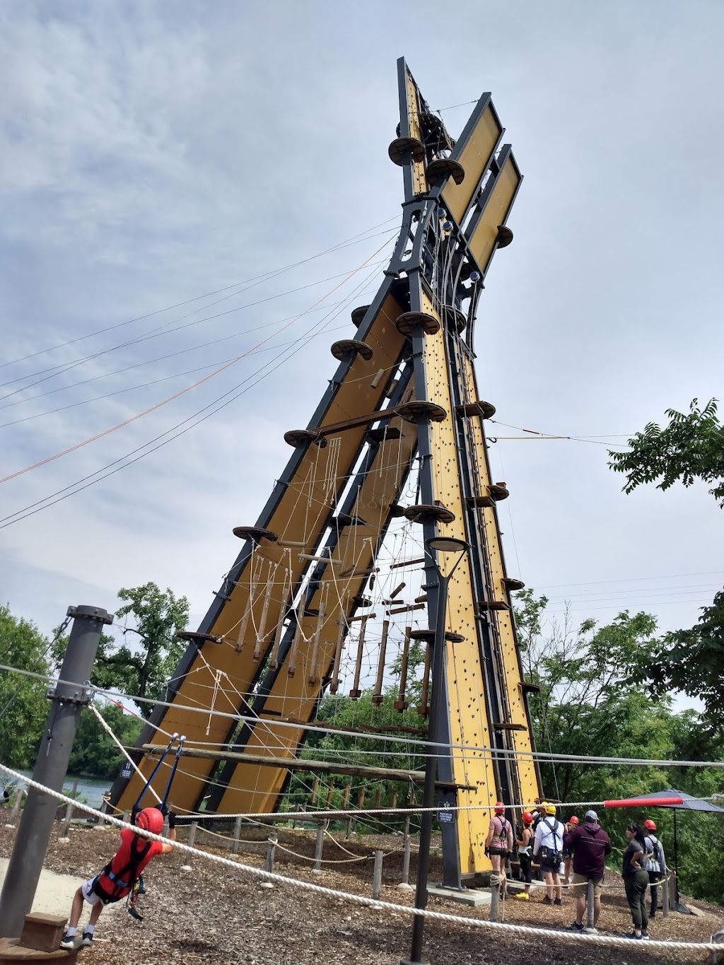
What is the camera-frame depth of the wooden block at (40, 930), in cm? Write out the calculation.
Edges: (23, 926), (62, 936)
Real span parallel to the image plane ≈ 24.0 cm
Apparent span = √((62 − 23)² + (936 − 926)²) = 40 px
Focal length ≈ 690 px
Distance = focal length × real span / apparent span = 690 × 24.0 / 40 = 414.0 cm
